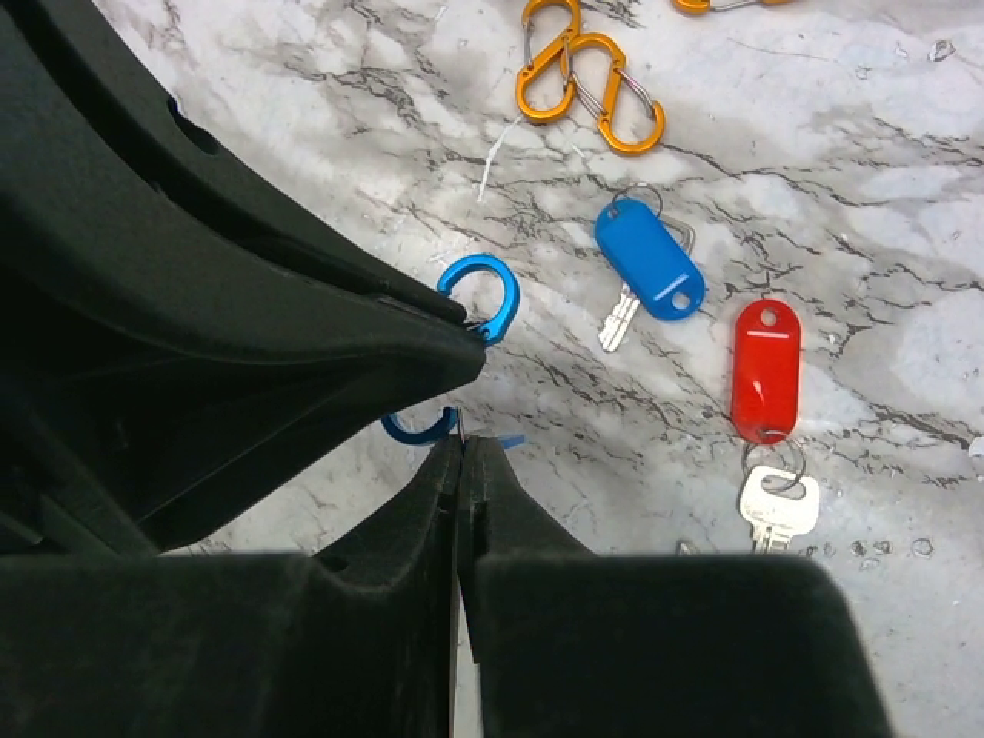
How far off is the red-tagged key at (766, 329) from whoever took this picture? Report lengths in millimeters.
Close to 203 mm.
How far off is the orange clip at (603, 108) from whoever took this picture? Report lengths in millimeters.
Close to 220 mm.
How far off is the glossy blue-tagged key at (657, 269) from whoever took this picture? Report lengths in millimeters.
Close to 211 mm.
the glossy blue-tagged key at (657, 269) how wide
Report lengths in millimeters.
22 mm, roughly.
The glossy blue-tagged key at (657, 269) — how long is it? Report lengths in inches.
That's around 1.9 in.
